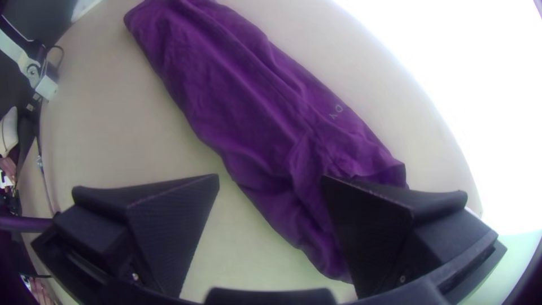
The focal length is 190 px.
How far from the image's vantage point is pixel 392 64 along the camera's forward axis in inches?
12.08

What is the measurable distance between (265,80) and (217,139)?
3.44 inches

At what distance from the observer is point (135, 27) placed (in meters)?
0.262

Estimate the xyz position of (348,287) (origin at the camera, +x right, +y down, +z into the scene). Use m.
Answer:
(0.106, 0.219, 0.186)

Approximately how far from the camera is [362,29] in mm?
329

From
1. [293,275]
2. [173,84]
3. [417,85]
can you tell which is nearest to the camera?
[293,275]

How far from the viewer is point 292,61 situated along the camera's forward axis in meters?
0.270

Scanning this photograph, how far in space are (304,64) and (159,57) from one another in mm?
225

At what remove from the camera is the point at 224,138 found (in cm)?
20.5

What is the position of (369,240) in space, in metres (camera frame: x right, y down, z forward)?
(0.039, 0.045, 0.061)

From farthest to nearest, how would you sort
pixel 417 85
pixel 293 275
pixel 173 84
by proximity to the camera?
pixel 417 85, pixel 173 84, pixel 293 275

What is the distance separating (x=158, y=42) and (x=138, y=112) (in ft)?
0.388

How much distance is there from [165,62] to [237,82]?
120 mm

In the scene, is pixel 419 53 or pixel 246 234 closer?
pixel 246 234

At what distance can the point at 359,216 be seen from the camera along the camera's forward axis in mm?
70

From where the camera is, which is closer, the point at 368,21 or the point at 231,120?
the point at 231,120

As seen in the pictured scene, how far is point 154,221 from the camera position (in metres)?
0.052

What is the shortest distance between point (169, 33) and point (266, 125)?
218 millimetres

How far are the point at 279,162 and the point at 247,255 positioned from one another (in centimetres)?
12.5

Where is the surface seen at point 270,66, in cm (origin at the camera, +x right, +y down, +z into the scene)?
(-0.1, -8.1, 24.0)

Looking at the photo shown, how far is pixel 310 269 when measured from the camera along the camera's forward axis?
19.5 cm

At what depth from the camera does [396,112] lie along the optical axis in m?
0.274

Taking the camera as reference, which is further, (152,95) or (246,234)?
(152,95)
